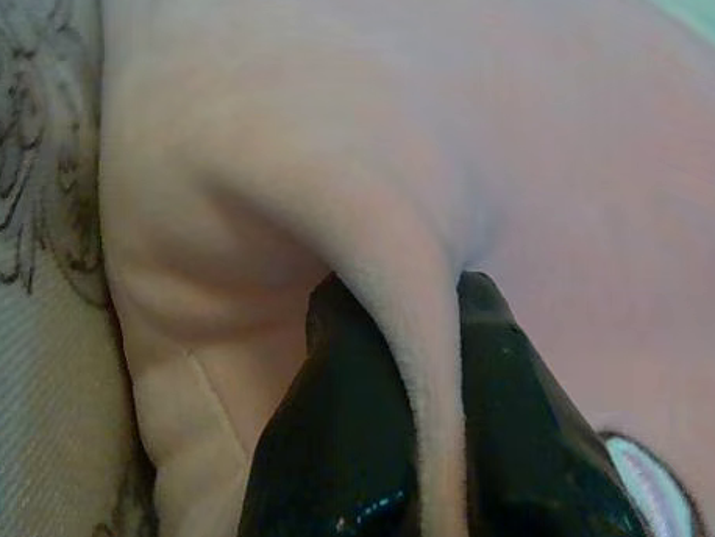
**Say the depth of pixel x=49, y=81.**
5 in

**If I'm looking through this camera, how far away is pixel x=188, y=472?**
5 in

**How far does pixel x=227, y=281 lie from the point of view of this shot?**
4 in

**When you look at this photo, can you tell me which of the two, pixel x=77, y=444 or pixel x=629, y=97, is positioned farther away from the camera that took it?**
Pixel x=629, y=97

